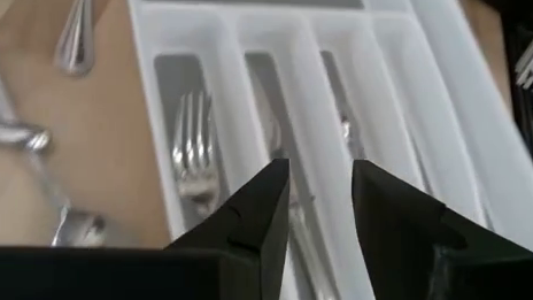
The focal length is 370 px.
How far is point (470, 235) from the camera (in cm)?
6.2
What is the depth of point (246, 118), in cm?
22.9
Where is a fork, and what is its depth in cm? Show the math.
Location: (194, 140)
Opposite edges: (188, 93), (200, 216)
Size in the image = √((200 - 188)² + (216 - 93)²) = 124 px
True size ≈ 8.1 cm
Depth = focal length · true size / size in the image = 370 · 8.1 / 124 = 24.2 cm
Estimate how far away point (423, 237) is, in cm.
6.2
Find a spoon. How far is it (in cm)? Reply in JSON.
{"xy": [74, 51], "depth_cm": 23.3}
